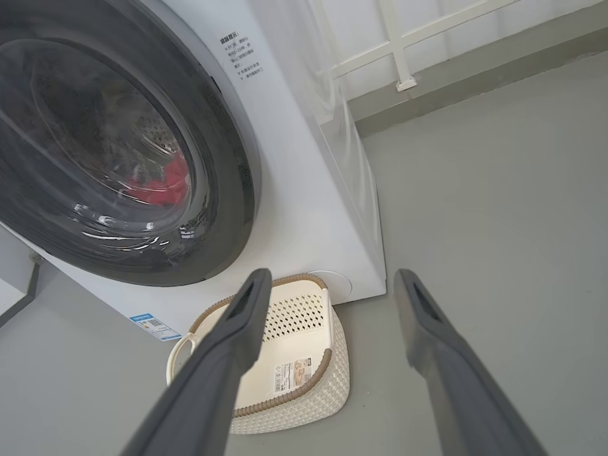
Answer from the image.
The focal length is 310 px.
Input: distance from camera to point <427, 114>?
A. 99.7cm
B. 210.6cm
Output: A. 99.7cm
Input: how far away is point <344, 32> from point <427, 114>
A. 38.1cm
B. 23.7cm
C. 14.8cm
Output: A. 38.1cm
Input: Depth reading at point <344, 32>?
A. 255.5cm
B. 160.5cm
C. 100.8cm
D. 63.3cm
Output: C. 100.8cm
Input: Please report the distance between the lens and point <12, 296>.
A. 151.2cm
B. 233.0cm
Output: A. 151.2cm
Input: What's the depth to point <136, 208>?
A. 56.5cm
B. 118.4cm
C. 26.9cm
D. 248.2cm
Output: A. 56.5cm
